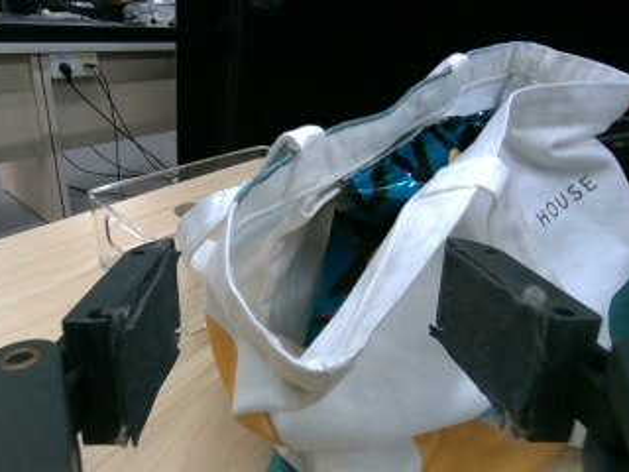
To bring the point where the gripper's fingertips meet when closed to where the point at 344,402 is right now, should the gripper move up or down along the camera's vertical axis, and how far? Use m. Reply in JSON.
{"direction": "down", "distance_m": 0.066}

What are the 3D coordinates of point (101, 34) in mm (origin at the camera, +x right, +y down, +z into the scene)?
(-580, -549, 1108)

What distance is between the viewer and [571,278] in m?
0.251

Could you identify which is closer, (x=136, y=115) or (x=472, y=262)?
(x=472, y=262)

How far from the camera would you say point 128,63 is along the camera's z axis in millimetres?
1599

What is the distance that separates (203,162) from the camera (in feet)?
1.602

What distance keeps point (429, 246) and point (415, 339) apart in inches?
2.03

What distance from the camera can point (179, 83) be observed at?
1.393 meters

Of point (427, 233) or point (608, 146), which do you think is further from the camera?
point (608, 146)

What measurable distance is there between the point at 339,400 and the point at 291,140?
0.377 feet

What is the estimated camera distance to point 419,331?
0.202 m

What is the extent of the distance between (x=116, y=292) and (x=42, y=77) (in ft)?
5.401

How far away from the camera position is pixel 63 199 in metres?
1.588

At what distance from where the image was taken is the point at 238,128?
1515 mm

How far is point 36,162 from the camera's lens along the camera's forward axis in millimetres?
1549

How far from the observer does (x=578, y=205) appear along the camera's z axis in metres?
0.262

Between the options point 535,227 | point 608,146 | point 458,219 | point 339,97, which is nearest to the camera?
point 458,219

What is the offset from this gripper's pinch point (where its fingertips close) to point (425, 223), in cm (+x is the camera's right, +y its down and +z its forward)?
(4.7, -1.3, 7.0)

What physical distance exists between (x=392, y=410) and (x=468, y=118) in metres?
0.201

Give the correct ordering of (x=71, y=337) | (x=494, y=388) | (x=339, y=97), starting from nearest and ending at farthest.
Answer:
1. (x=71, y=337)
2. (x=494, y=388)
3. (x=339, y=97)

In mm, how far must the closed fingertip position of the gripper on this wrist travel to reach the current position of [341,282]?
202

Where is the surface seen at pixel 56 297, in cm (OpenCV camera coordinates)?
(-23.4, 5.6, 36.5)

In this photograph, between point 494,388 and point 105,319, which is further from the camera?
point 494,388

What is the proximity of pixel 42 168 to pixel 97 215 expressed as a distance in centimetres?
143.8

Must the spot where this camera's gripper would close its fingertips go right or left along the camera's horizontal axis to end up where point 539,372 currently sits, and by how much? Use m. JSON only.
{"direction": "right", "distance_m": 0.037}

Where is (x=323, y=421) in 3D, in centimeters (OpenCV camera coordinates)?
(0.4, 8.1, 18.8)

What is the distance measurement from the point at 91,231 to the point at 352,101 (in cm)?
97.5
